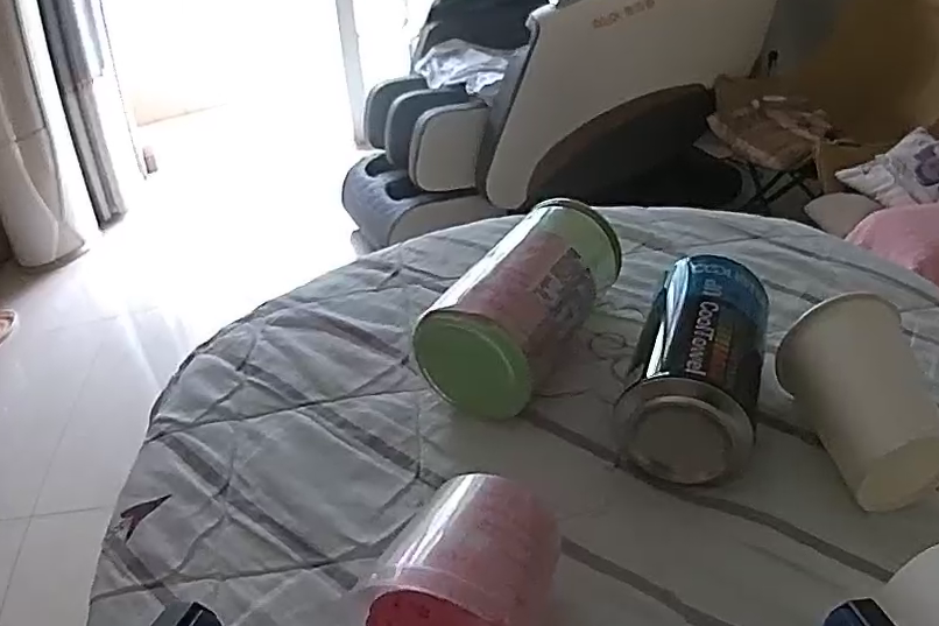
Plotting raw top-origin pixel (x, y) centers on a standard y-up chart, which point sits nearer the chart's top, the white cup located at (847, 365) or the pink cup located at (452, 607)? The pink cup
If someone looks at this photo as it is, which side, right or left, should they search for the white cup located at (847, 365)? Right
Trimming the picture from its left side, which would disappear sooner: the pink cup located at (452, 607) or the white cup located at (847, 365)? The pink cup
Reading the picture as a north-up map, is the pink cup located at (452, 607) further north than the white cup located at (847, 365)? No
